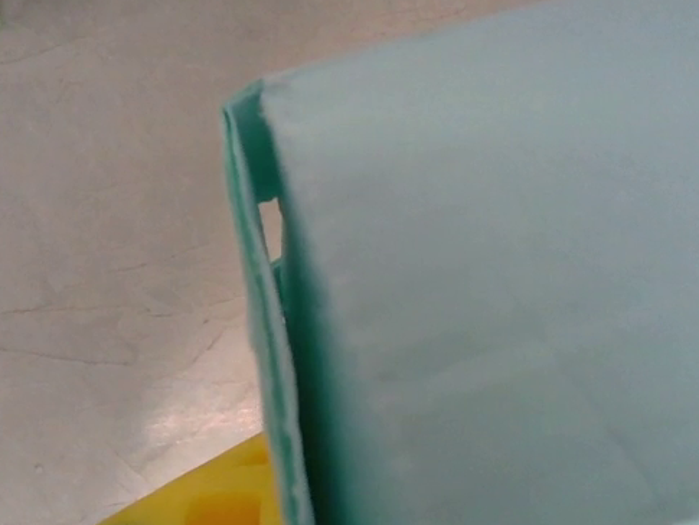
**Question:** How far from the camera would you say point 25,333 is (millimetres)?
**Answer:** 230 millimetres

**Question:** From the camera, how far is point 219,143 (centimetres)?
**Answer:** 22.7 centimetres

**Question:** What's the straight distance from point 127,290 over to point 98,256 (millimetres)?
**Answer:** 19 millimetres

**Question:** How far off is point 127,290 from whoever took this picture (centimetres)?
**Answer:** 23.4 centimetres

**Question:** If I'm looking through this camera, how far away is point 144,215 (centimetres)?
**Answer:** 22.8 centimetres

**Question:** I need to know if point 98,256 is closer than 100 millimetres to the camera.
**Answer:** no

